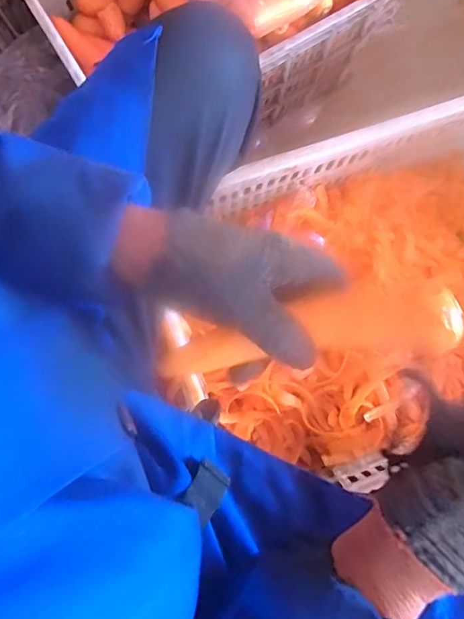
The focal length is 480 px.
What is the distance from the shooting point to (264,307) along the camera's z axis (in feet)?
0.93

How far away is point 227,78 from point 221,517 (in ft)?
1.21

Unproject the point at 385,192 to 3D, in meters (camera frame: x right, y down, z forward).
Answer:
(0.250, -0.195, 0.749)

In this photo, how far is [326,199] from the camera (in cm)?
71.4

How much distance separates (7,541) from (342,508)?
0.887ft

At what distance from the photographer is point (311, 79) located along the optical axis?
799 millimetres

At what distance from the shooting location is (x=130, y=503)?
0.25 metres

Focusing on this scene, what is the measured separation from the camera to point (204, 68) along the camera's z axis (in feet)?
1.29

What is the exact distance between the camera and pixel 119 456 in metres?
0.27

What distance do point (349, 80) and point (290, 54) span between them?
0.31 metres

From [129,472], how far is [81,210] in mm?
155

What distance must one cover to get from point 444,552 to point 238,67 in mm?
379

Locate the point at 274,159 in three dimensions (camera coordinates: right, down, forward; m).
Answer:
(0.054, -0.193, 0.579)

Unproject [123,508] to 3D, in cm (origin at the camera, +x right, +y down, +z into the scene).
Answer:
(-5.2, 9.1, 25.0)

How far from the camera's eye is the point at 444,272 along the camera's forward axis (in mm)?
717

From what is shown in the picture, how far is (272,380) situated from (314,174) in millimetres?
290

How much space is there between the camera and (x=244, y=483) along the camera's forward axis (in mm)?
427

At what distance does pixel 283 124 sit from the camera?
86.3 centimetres
